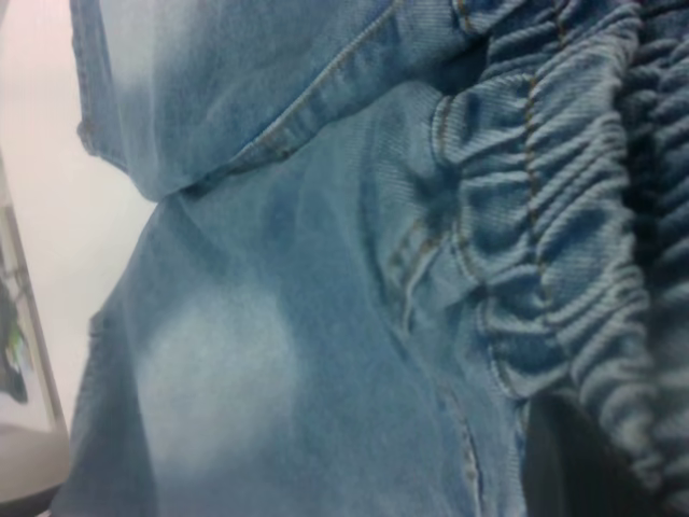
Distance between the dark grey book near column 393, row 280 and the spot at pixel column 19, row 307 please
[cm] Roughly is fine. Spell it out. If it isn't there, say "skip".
skip
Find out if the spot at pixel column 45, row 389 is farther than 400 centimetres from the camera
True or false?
false
